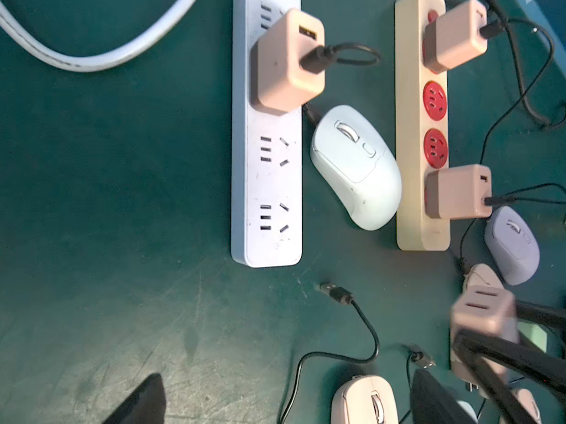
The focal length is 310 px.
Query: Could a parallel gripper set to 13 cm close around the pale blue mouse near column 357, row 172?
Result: yes
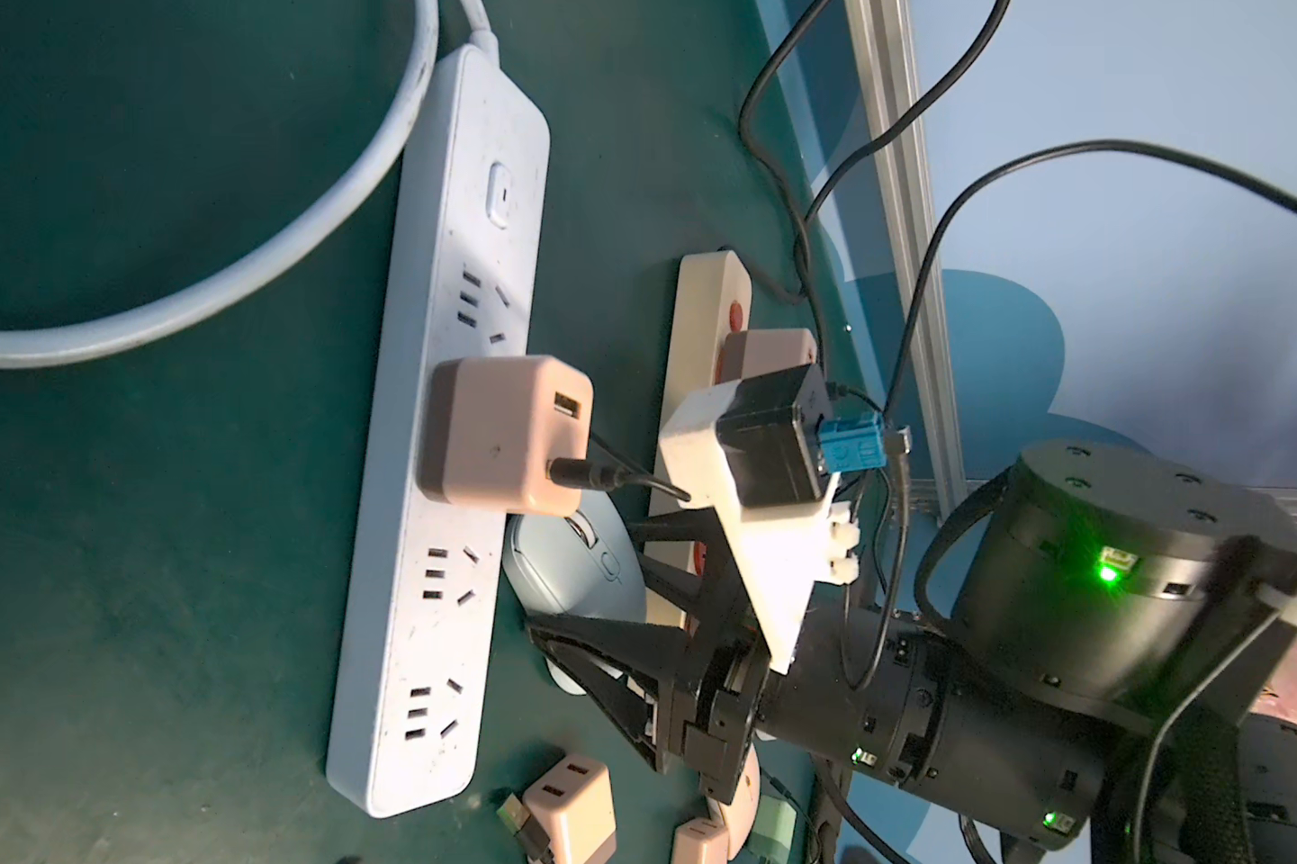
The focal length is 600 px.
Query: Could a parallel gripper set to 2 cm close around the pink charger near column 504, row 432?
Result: no
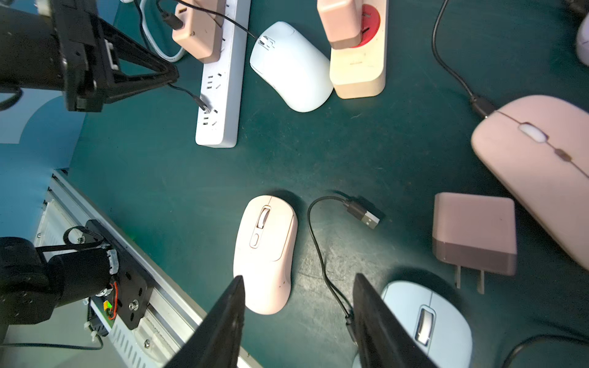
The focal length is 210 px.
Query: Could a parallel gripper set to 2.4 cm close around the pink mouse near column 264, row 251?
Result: no
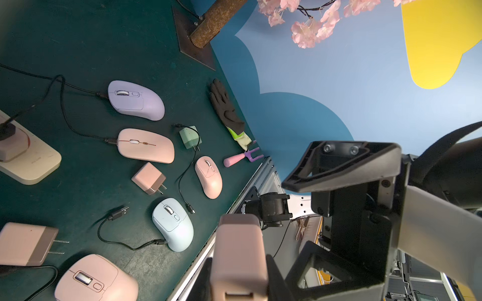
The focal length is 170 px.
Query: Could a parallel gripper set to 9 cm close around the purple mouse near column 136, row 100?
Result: yes
